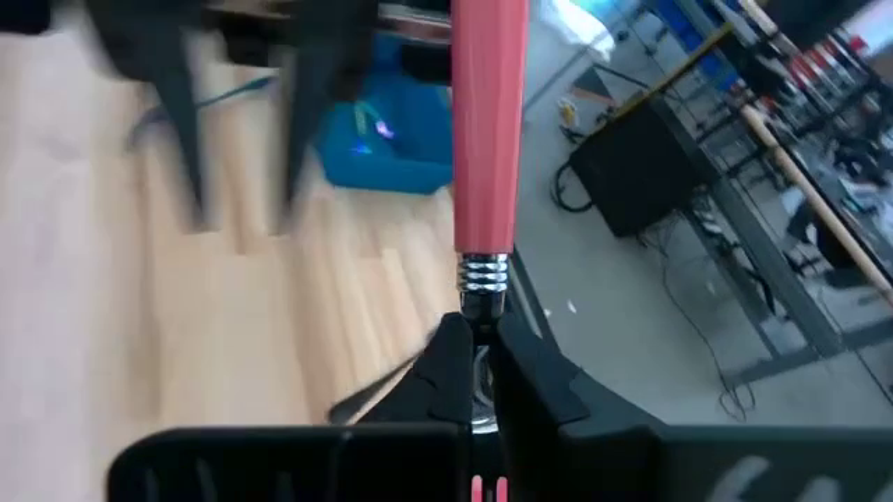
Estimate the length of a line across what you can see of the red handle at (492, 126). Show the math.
Actual size ≈ 1.4 cm
Endpoints: (454, 126), (521, 126)
Size in pixels = 521 − 454 = 67 px
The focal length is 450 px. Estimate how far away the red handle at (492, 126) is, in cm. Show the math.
Distance = focal length × actual size ÷ size in pixels = 450 × 1.4 ÷ 67 = 9.4 cm
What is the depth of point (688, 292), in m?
2.685
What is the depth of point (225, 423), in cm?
35.9
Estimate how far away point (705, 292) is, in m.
2.802
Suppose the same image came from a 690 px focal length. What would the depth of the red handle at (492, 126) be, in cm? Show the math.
Distance = focal length × actual size ÷ size in pixels = 690 × 1.4 ÷ 67 = 14.4 cm
